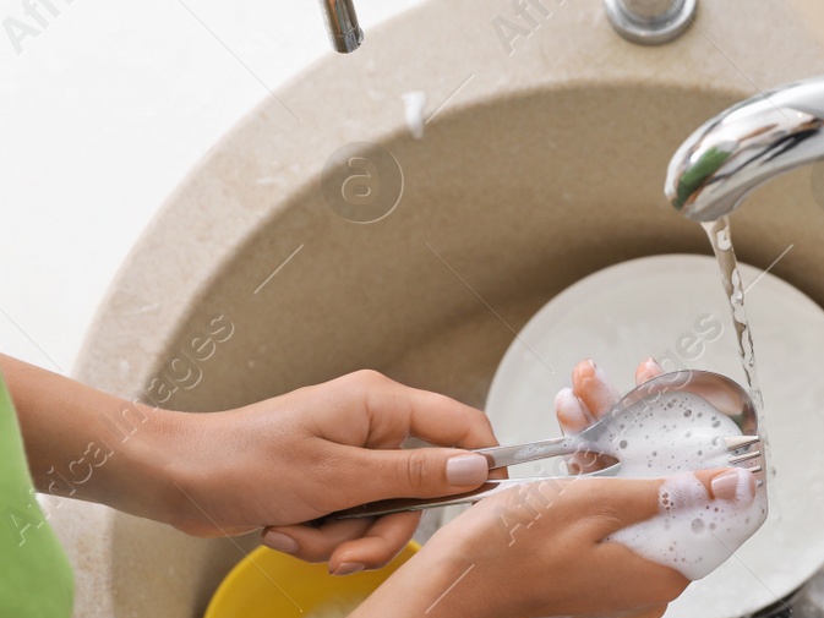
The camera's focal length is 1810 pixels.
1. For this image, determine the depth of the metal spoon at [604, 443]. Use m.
0.787 m
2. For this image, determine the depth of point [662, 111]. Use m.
0.832 m
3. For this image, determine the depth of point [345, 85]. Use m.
0.830 m
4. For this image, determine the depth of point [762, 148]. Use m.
0.572 m
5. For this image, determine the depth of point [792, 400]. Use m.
0.864 m
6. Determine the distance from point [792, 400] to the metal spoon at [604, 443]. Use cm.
12.0 cm
